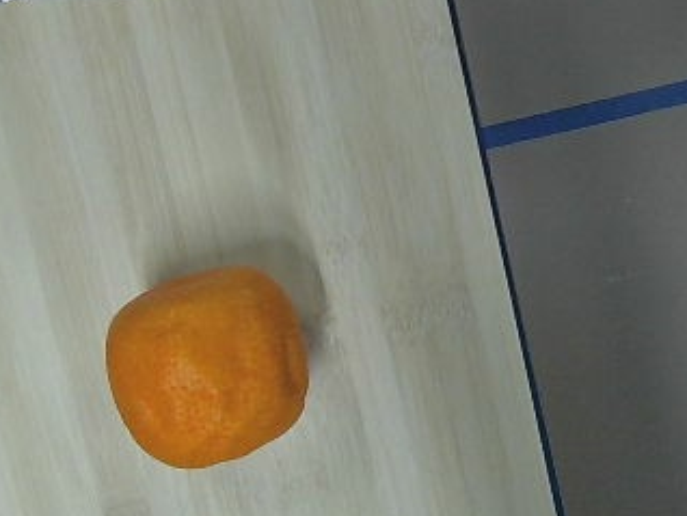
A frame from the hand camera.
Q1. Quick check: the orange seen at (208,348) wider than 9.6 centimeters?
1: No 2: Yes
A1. 1

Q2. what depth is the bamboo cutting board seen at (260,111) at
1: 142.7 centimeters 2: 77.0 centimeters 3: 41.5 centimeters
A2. 3

